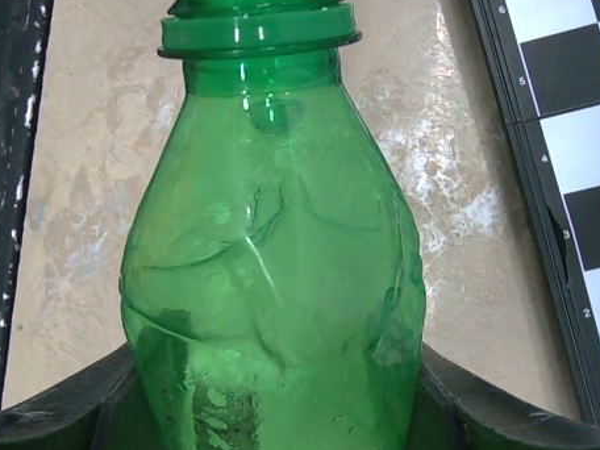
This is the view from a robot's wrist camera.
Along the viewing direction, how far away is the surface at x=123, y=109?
0.281 metres
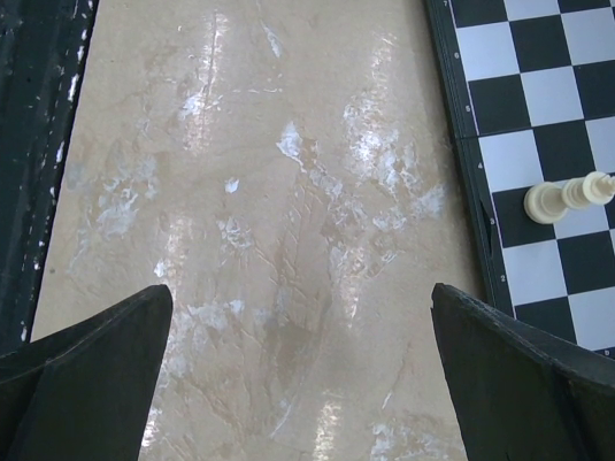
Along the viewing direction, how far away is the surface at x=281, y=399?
0.280 metres
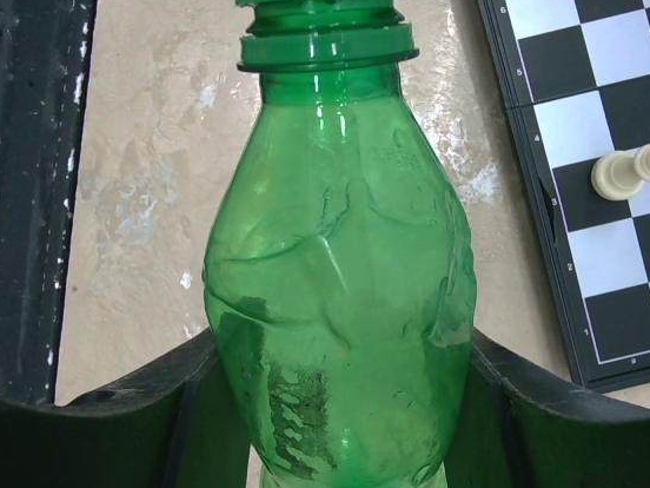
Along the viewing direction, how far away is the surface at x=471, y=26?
0.269 metres
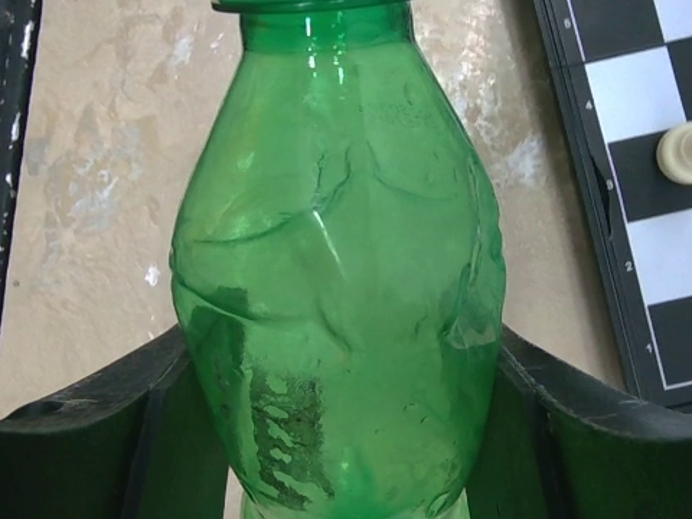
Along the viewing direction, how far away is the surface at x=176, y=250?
0.092 metres
